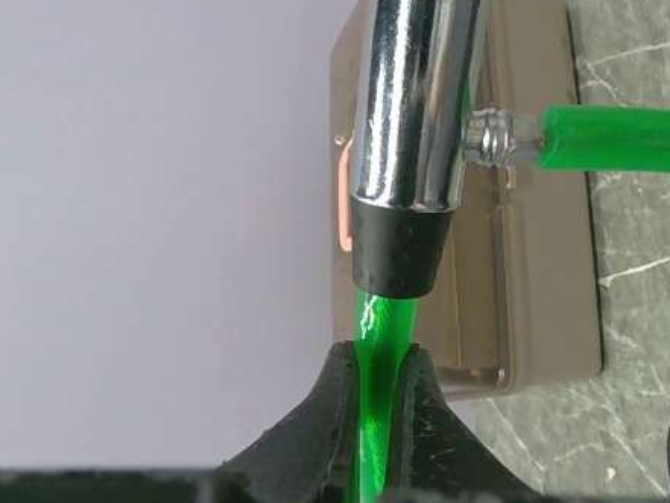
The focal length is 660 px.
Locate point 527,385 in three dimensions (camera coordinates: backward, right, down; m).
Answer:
(-0.549, 0.168, 0.116)

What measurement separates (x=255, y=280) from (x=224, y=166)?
0.473ft

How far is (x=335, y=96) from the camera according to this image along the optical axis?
75.5 cm

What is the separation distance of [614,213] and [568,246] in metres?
0.05

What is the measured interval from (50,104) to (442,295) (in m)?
0.51

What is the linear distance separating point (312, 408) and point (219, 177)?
73.7 centimetres

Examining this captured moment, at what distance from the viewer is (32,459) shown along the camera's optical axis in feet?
2.30

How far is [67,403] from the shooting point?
0.72 m

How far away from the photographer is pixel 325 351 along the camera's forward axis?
807 millimetres

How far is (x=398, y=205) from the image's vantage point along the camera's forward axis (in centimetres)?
12.2

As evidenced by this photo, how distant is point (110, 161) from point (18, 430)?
12.02 inches

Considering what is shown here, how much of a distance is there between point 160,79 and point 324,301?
13.00 inches

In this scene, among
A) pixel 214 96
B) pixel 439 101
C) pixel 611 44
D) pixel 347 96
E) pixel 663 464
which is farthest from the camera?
pixel 214 96

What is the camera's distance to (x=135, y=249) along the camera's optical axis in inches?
30.50

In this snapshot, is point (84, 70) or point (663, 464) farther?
point (84, 70)

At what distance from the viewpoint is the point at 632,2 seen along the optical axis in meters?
0.59

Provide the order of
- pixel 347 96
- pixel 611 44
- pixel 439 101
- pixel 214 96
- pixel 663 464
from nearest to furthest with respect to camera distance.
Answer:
pixel 439 101 → pixel 663 464 → pixel 611 44 → pixel 347 96 → pixel 214 96

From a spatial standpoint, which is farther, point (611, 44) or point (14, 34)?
point (14, 34)

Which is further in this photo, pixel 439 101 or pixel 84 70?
pixel 84 70

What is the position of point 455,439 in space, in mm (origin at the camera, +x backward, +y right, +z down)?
(-88, 17, 26)

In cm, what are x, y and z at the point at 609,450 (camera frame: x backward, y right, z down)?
(-57.0, 25.3, 18.4)

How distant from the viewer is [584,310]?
58.8 centimetres

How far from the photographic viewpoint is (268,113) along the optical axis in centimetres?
85.5
